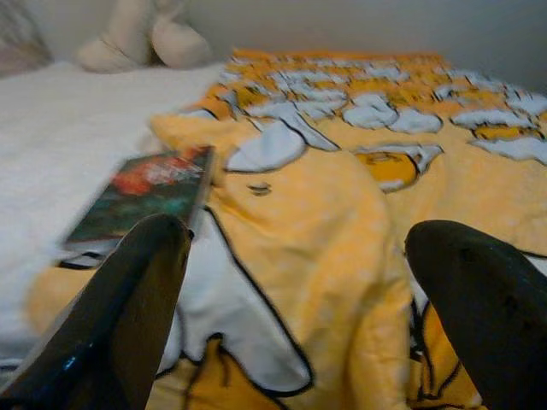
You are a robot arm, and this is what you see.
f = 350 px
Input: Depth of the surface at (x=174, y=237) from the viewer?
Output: 0.092 metres.
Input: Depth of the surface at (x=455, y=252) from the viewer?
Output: 0.081 metres.
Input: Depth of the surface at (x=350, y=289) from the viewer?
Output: 0.276 metres.
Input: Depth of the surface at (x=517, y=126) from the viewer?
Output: 0.573 metres.
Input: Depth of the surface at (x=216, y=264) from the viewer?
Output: 0.306 metres.
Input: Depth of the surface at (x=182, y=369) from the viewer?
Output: 0.284 metres.
